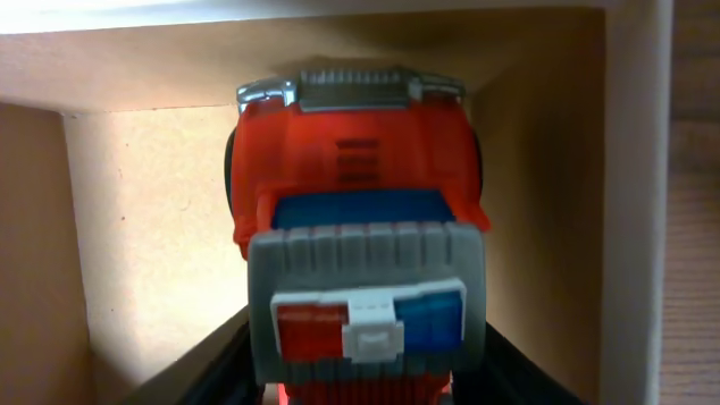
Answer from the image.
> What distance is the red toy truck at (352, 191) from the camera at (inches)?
2.9
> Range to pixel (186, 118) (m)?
0.162
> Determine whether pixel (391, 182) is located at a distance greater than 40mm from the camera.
yep
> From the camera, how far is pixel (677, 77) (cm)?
15.6
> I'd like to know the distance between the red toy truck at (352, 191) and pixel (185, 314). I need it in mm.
139
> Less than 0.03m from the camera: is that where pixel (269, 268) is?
nope
